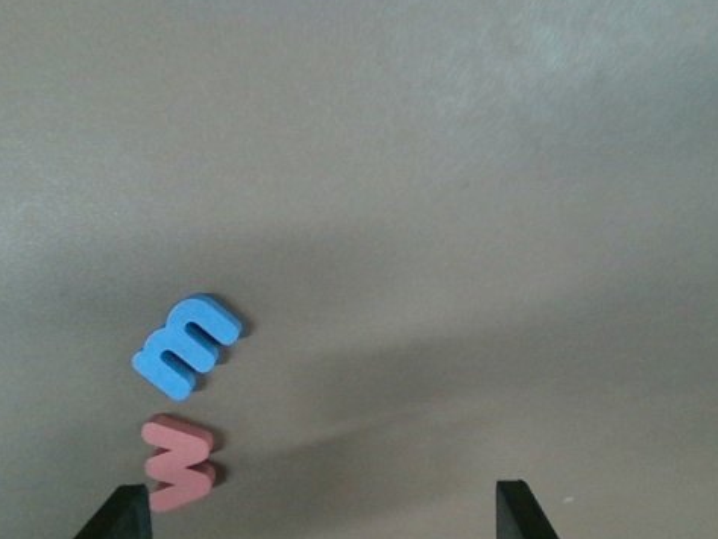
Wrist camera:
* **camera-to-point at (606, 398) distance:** 222 millimeters.
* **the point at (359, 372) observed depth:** 219 millimeters.
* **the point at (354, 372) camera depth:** 219 millimeters.
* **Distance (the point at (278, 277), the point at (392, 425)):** 71 millimeters.
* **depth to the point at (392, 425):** 222 millimeters.
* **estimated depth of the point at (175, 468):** 219 millimeters.
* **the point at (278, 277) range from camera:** 212 millimeters.
